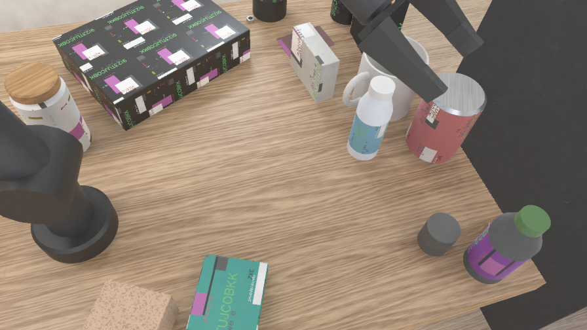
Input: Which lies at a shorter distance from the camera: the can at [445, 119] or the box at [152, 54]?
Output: The can is closer.
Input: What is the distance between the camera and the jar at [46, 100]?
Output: 49.8 centimetres, roughly.
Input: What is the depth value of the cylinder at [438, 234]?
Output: Approximately 51.5 centimetres.
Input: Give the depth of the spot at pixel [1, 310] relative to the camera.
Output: 47.5 centimetres.
